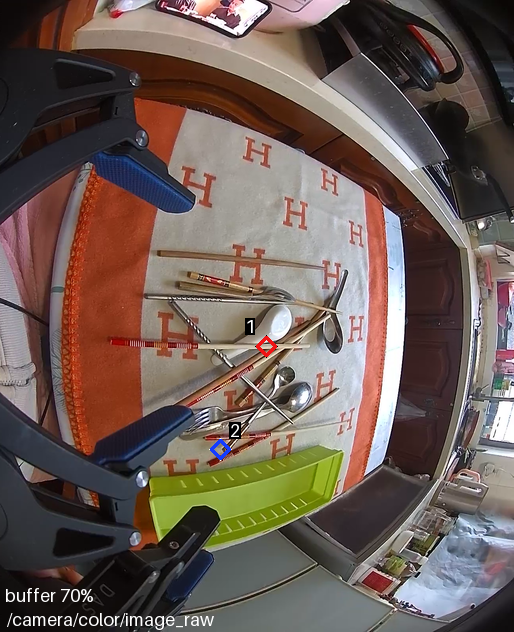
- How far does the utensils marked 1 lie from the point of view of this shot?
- 285 mm
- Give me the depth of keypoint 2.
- 266 mm
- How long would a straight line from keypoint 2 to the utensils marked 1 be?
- 147 mm
